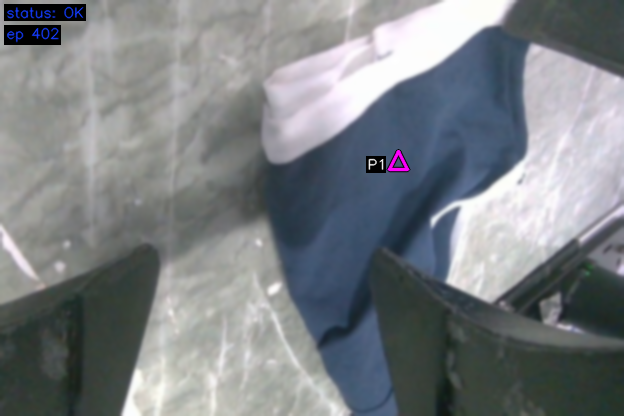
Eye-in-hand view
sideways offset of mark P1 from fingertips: 2.6 inches right
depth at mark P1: 7.5 inches
